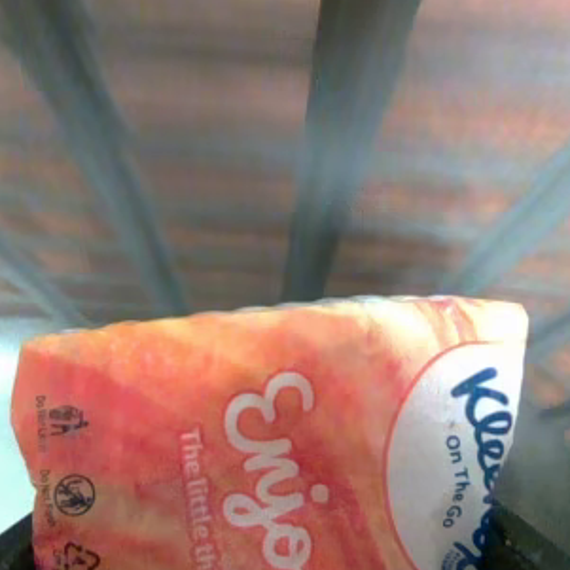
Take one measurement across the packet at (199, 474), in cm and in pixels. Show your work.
True size: about 6.1 cm
Edges: (29, 474), (497, 474)
Apparent size = 497 - 29 = 468 px
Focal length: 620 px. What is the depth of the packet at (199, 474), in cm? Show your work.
Distance = focal length * true size / apparent size = 620 * 6.1 / 468 = 8.1 cm
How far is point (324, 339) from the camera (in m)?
0.082
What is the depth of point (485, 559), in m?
0.078
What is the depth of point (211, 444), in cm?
8.0
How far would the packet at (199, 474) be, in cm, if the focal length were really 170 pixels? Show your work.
Distance = focal length * true size / apparent size = 170 * 6.1 / 468 = 2.2 cm
